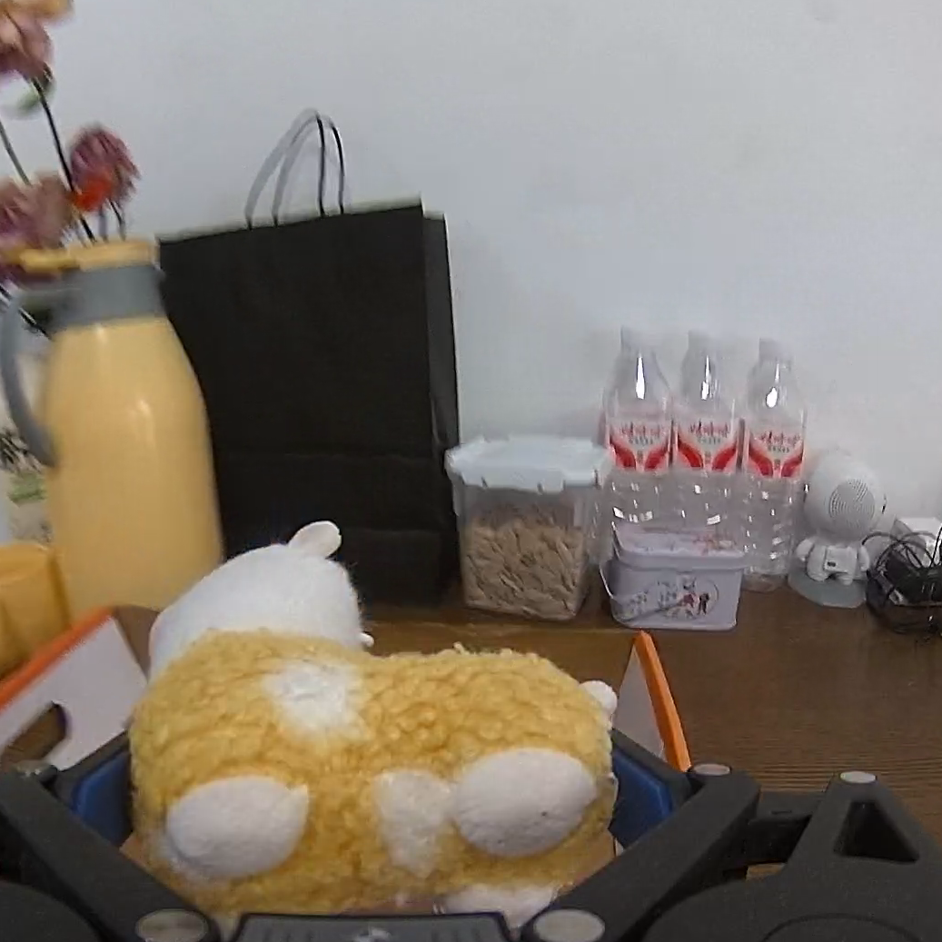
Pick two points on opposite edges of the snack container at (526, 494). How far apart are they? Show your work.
Physical span ≈ 10.6 cm
Opposite edges: (458, 515), (595, 534)
Span in pixels = √((595 − 458)² + (534 − 515)²) = 138 px
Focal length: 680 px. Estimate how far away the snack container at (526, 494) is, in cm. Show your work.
Depth = focal length × physical span / span in pixels = 680 × 10.6 / 138 = 52.2 cm
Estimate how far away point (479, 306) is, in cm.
57.1
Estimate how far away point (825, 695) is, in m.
0.383
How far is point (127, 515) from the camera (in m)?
0.459
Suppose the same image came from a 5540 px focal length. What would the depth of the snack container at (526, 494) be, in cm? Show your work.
Depth = focal length × physical span / span in pixels = 5540 × 10.6 / 138 = 425.5 cm
